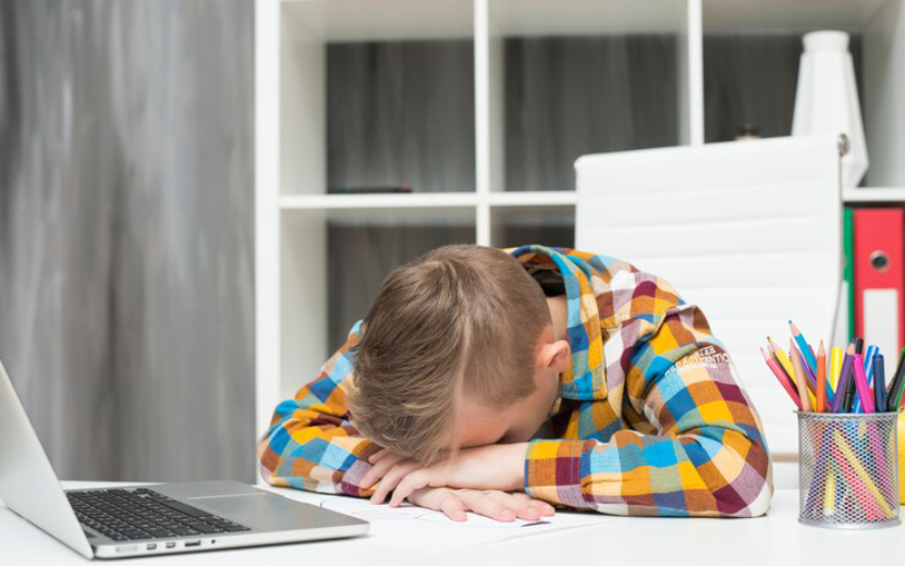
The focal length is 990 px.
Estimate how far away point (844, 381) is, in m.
0.785
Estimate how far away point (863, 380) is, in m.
0.800
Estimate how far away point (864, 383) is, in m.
0.784
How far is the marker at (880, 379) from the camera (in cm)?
78.3
